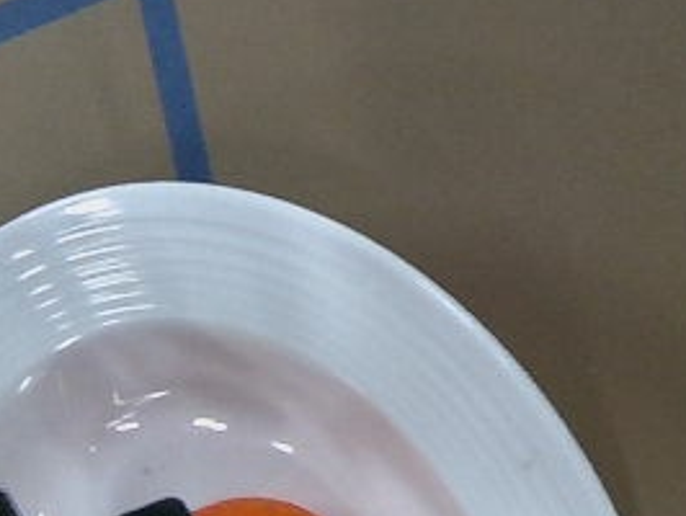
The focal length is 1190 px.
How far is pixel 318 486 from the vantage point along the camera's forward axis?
0.881 feet

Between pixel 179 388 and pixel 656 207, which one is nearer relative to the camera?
pixel 656 207

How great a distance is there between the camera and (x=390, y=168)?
265 mm

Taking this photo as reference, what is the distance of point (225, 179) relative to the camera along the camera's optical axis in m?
0.29

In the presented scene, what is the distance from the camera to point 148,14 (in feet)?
0.98

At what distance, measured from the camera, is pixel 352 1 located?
26.8cm

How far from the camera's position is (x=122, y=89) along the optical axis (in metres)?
0.30

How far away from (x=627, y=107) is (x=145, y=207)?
101 millimetres

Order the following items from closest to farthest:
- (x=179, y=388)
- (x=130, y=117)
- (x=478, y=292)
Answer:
(x=478, y=292) → (x=179, y=388) → (x=130, y=117)

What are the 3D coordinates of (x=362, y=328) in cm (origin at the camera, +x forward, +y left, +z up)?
(23.1, -0.4, -1.4)

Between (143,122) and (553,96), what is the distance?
0.354 feet

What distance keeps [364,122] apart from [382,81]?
0.40 inches

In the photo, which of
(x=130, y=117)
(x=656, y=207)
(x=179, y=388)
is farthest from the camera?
(x=130, y=117)

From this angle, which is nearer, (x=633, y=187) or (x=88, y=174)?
(x=633, y=187)

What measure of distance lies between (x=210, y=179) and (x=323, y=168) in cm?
3.2

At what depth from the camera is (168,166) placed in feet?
0.98

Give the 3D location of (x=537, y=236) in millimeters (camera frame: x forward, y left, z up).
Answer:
(247, -41, 5)

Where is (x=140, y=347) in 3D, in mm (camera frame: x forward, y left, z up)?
(272, 44, -20)

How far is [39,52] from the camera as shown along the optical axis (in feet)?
1.04

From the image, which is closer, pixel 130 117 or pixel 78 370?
pixel 78 370

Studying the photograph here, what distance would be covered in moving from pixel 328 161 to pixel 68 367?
7.5 cm

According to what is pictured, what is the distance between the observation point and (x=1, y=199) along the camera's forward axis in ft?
1.07
